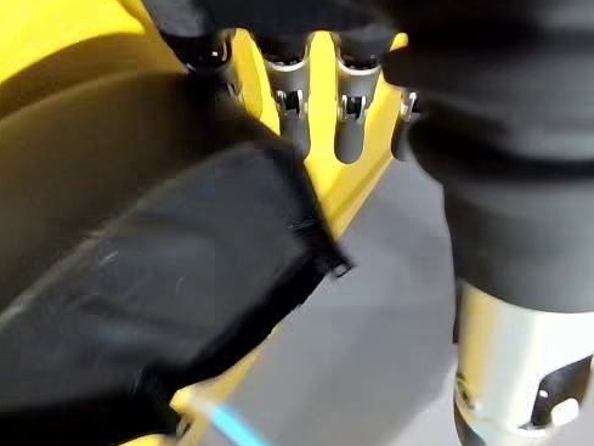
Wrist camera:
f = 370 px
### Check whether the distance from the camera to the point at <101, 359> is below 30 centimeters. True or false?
true

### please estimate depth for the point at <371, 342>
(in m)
Depth: 0.701 meters.

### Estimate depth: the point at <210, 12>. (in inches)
I'd estimate 3.3 inches.

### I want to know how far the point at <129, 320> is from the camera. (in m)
0.132 meters or so.

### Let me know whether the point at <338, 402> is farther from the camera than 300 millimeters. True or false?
true

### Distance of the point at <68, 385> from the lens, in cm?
12.4 centimeters, roughly.

